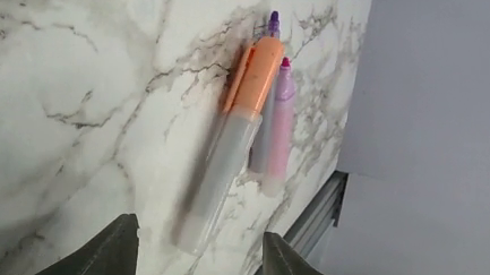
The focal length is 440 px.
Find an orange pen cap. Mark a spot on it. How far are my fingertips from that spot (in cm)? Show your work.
Where the fingertips would meet: pixel (201, 244), depth ≈ 14.9 cm
Orange pen cap: pixel (260, 59), depth ≈ 23.3 cm
Forward = object depth - fingertip depth = 23.3 - 14.9 = 8.4 cm
Right of the fingertips ≈ 2.8 cm
Down from the fingertips ≈ -8.7 cm
Total distance = √(forward² + right² + down²) = √(8.4² + 2.8² + (-8.7)²) = 12.4 cm
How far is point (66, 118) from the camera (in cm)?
13.8
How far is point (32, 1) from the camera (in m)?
0.115
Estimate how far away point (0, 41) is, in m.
0.110
